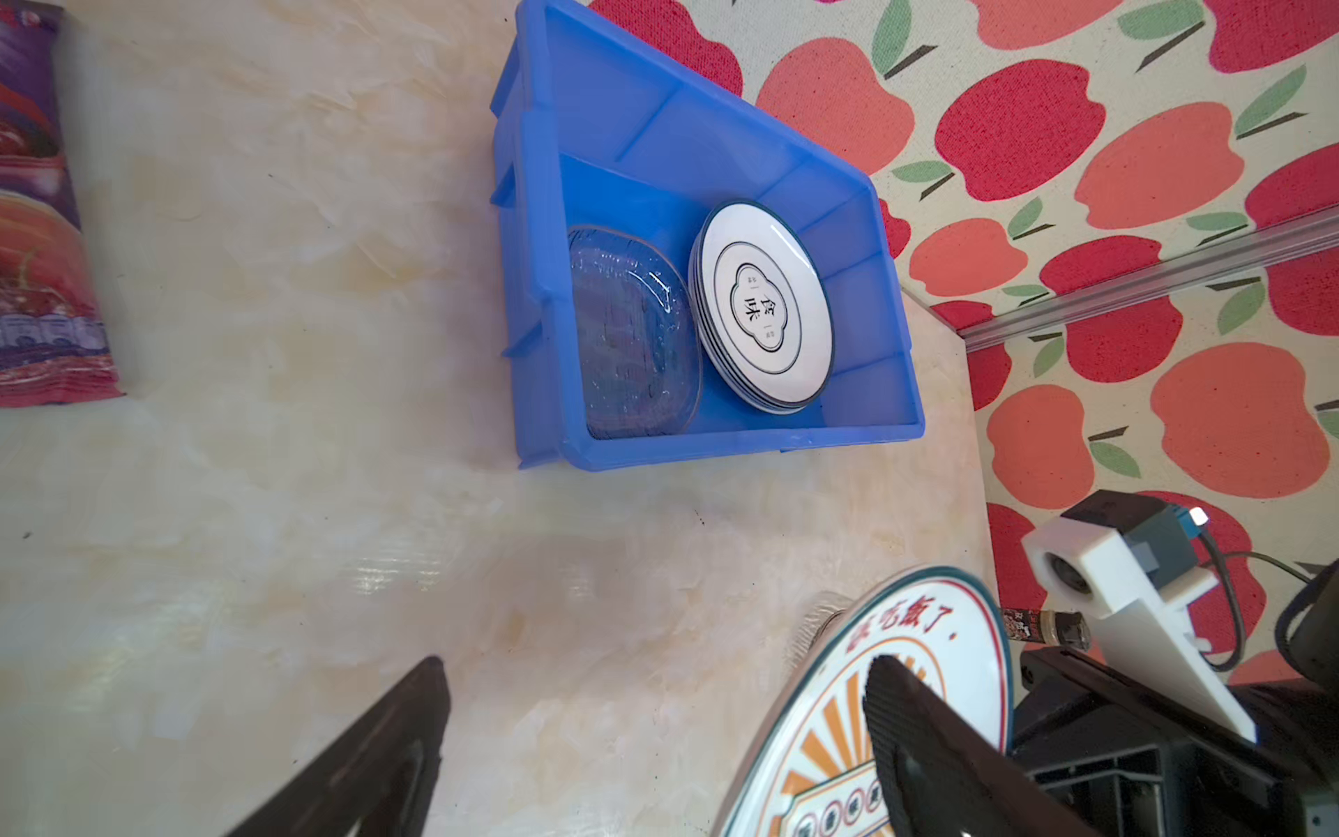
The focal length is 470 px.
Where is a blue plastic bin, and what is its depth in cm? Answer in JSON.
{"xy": [625, 144], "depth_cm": 35.5}
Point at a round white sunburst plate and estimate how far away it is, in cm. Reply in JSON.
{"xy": [806, 789], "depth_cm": 14.3}
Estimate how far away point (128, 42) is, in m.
0.22
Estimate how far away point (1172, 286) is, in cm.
65.7
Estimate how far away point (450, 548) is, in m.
0.26
